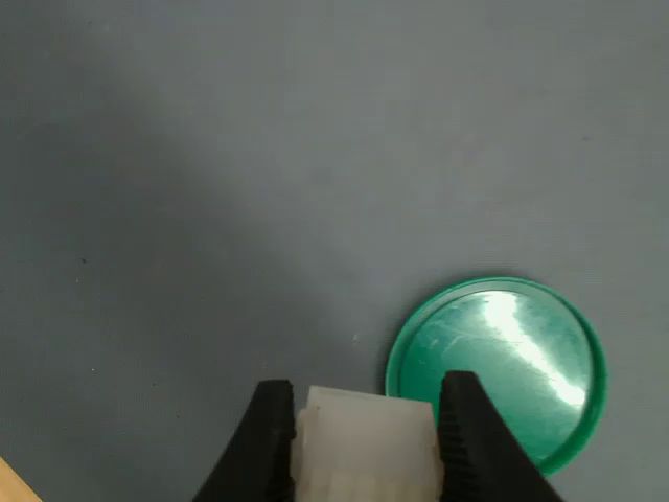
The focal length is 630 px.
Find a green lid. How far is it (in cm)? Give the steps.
Location: (507, 329)
Opposite edges: (414, 314), (601, 409)
Size in pixels = √((601 − 414)² + (409 − 314)²) = 210 px
True size ≈ 8.5 cm
Depth = focal length × true size / size in pixels = 630 × 8.5 / 210 = 25.5 cm
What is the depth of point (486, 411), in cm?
10.2
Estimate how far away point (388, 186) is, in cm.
25.3
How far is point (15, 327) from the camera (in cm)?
26.1
